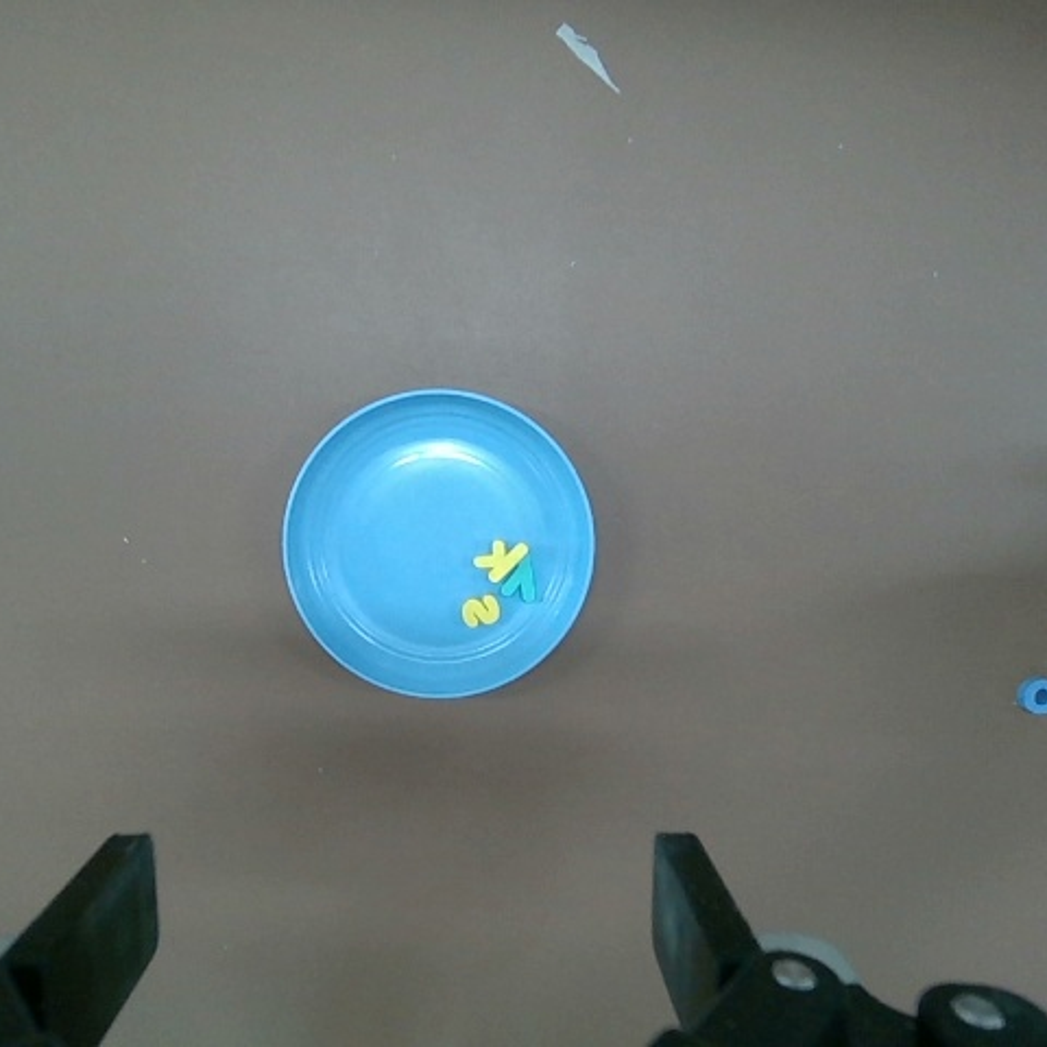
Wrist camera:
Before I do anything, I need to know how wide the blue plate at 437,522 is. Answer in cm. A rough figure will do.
Approximately 20 cm.
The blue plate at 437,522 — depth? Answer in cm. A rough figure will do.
Approximately 55 cm.
